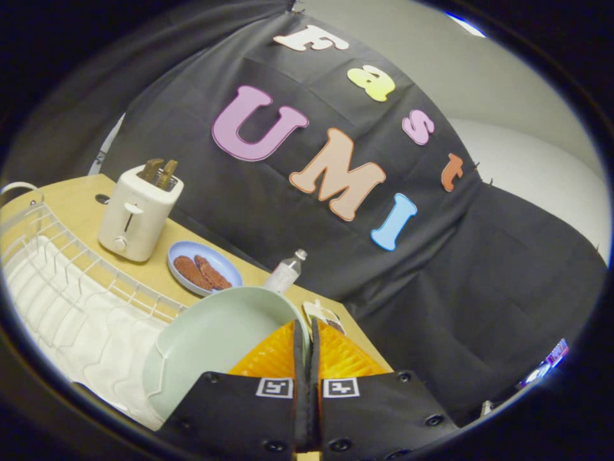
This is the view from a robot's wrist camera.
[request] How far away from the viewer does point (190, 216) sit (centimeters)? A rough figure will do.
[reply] Somewhere near 71 cm.
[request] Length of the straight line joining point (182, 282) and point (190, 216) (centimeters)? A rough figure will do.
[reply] 42 cm
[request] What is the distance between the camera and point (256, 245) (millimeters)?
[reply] It's about 802 mm away.
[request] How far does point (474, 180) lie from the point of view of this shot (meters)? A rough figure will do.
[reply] Close to 1.15 m.
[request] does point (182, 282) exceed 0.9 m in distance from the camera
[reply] No.
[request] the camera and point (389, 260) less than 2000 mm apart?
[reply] Yes.
